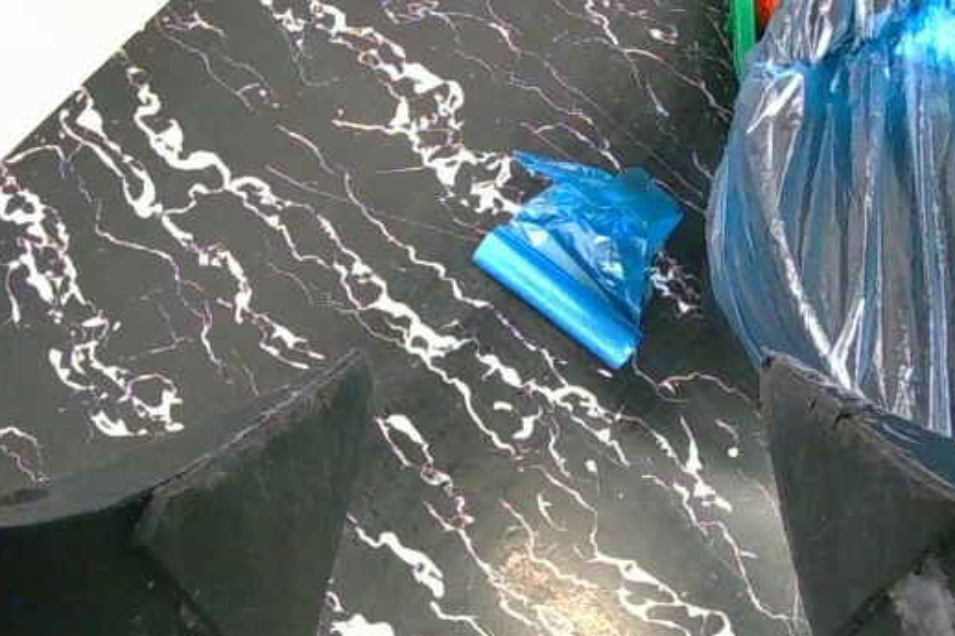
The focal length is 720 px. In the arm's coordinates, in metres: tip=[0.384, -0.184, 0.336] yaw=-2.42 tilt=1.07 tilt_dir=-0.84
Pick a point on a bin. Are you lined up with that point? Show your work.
Bin: pixel (900, 450)
Where the gripper would land if lowered straight down: (576, 402)
Offset right in the picture ≈ 0.045 m
Offset up in the picture ≈ -0.016 m
Picture right, in the arm's axes = (cos(yaw), sin(yaw)) = (cos(-2.42), sin(-2.42)) = (-0.751, -0.661)
Picture up, in the arm's axes = (-sin(yaw), cos(yaw)) = (0.661, -0.751)
Move = offset right × picture right + offset up × picture up = 0.045 × (-0.751, -0.661) + (-0.016) × (0.661, -0.751) = (-0.044, -0.018) m
Goal = tip + move = (0.384, -0.184) + (-0.044, -0.018) = (0.340, -0.202) m
Distance to move = √((-0.044)² + (-0.018)²) = 0.048 m
Lined up (within 0.02 m)? 0.048 ≥ 0.02, so no
